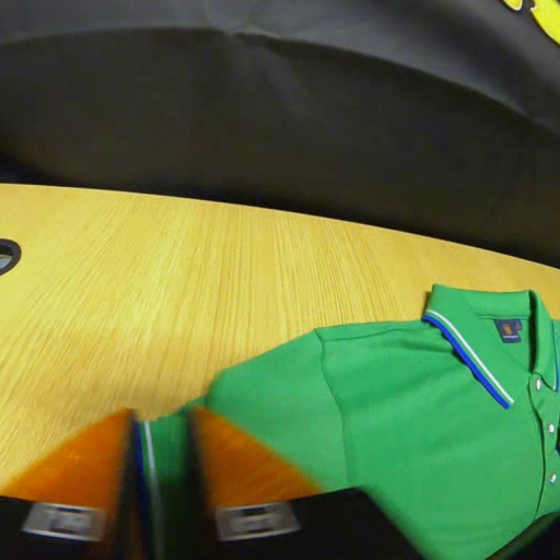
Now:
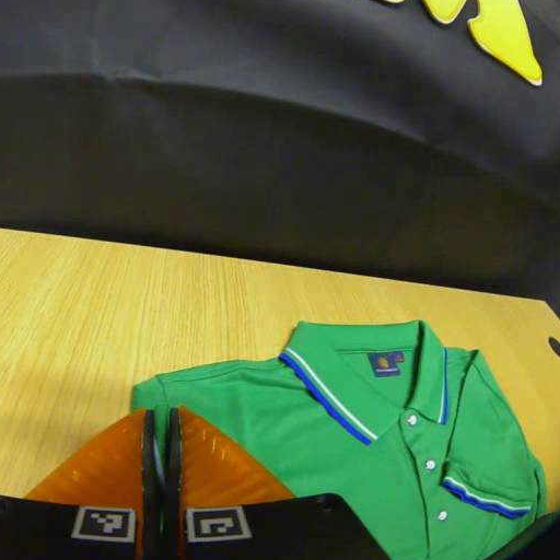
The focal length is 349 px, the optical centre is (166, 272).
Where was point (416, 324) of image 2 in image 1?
[527, 293]
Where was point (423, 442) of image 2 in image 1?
[546, 407]
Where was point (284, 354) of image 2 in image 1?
[428, 316]
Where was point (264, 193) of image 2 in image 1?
[384, 156]
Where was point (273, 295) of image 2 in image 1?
[401, 260]
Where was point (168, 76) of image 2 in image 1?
[288, 34]
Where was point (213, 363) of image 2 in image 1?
[366, 322]
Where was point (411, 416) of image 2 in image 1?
[537, 380]
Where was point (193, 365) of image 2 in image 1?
[345, 327]
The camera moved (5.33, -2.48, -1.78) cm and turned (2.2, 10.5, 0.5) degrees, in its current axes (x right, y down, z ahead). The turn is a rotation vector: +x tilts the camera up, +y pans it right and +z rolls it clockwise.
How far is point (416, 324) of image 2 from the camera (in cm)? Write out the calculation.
Match in image 1: (527, 293)
Lens distortion: too large to triangulate
Depth by eye ≈ 26.1 cm
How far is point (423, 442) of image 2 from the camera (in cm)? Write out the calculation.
Match in image 1: (546, 407)
Lens distortion: too large to triangulate
Depth by eye ≈ 15.7 cm
